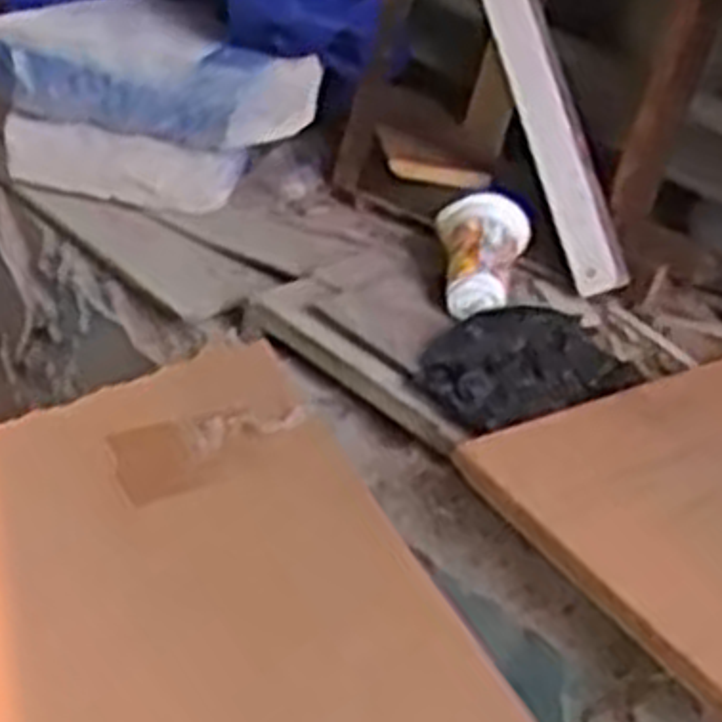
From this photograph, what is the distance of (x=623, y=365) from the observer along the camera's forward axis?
1.089 metres

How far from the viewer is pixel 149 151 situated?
1.236 meters

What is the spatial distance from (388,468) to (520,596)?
0.138 m

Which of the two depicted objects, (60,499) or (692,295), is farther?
(692,295)

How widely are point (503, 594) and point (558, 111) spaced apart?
0.392 metres

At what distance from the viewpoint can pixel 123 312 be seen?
3.919 feet

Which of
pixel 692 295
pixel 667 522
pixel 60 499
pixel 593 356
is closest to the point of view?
pixel 60 499

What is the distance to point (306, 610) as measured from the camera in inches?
31.42

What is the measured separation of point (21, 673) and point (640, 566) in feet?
1.254

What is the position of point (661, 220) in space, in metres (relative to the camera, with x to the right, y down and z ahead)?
(0.263, -0.123, 1.281)

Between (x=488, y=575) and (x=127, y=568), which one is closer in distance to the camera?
(x=127, y=568)

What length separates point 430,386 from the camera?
3.325 feet

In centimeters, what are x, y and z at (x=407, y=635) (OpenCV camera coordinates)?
(2.7, 16.1, 84.0)

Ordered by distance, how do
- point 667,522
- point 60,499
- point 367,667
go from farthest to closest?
point 667,522, point 367,667, point 60,499

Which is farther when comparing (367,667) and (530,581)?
(530,581)

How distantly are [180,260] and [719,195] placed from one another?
45.8cm

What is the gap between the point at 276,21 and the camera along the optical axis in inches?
45.78

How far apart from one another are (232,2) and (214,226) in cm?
18.9

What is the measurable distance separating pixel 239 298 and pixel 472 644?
380mm

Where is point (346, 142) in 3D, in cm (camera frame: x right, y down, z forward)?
(-1.3, -19.3, 126.0)

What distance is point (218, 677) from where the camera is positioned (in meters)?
0.716

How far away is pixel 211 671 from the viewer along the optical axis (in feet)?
2.347

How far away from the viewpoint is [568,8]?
4.052ft
